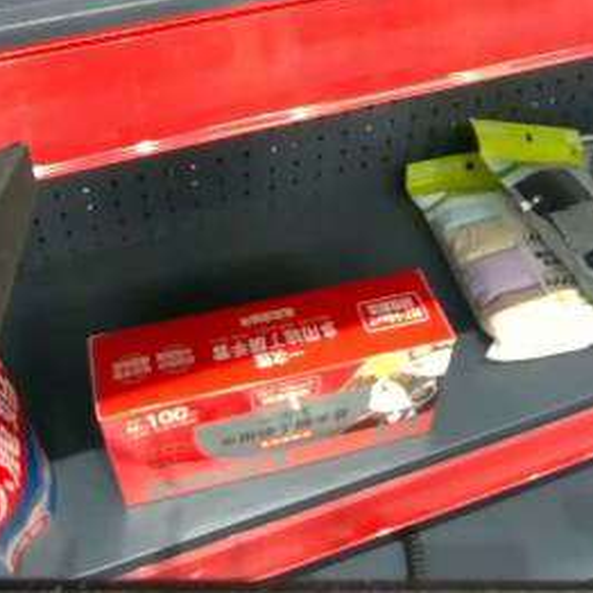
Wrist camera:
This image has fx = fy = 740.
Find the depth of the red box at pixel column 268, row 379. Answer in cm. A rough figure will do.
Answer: About 47 centimeters
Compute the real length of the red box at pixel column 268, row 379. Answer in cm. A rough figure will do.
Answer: About 24 centimeters
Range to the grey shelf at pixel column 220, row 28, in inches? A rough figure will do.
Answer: About 9 inches
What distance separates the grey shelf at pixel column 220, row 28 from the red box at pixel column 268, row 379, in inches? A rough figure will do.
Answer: About 12 inches
